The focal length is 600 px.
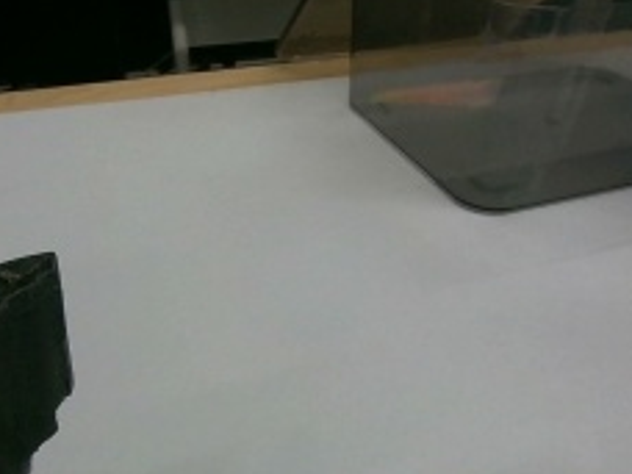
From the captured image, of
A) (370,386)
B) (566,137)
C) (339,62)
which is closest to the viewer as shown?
(370,386)

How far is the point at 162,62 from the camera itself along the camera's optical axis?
1.717 meters

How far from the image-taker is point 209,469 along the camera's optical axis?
18.0cm

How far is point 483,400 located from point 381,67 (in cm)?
21.9

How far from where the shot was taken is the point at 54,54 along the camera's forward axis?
1.639 metres

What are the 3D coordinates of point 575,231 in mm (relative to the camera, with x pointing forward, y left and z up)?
(291, -125, 3)

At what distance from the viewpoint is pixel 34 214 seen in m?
0.294

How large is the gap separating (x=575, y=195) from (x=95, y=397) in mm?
248

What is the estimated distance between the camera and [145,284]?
252mm

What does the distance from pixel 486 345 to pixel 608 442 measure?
0.052 m

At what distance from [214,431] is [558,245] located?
0.595 ft

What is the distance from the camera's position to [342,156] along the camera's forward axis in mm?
352

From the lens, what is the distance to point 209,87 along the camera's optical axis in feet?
1.609

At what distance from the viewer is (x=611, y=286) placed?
0.257 metres

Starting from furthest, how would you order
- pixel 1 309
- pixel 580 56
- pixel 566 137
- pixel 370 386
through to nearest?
pixel 566 137
pixel 580 56
pixel 370 386
pixel 1 309

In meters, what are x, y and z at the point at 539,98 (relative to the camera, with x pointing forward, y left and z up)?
(0.270, -0.099, 0.061)

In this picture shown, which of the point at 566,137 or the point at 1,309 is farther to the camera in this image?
the point at 566,137

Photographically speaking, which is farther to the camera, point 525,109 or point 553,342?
point 525,109

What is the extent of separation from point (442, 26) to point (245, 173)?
0.126 m

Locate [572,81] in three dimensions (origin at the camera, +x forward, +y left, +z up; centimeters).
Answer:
(27.0, -11.3, 6.9)

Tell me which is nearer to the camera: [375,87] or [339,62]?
[375,87]

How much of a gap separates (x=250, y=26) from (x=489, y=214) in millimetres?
1618

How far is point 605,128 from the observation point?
0.295 m
